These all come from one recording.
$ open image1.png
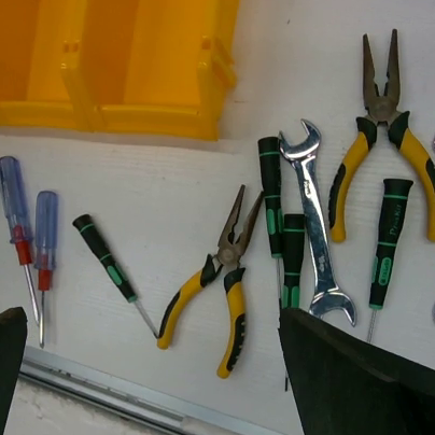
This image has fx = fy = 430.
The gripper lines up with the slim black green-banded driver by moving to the right.
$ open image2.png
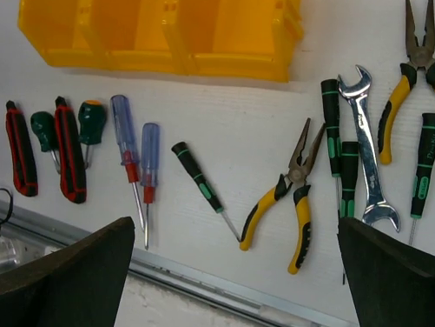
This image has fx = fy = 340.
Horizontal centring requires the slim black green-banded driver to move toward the left.
